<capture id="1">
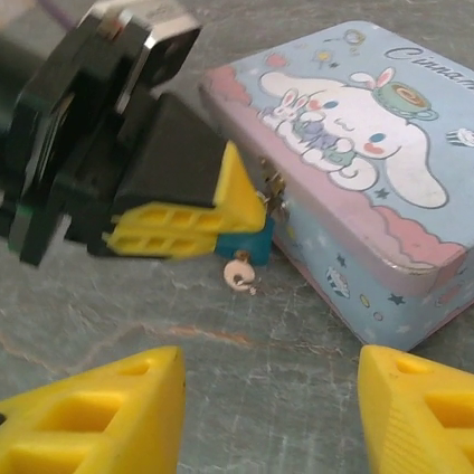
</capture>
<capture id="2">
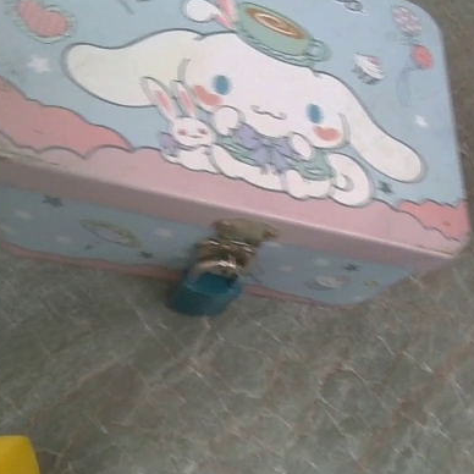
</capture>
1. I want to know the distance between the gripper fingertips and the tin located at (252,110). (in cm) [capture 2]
11.5
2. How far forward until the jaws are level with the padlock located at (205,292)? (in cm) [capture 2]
9.7
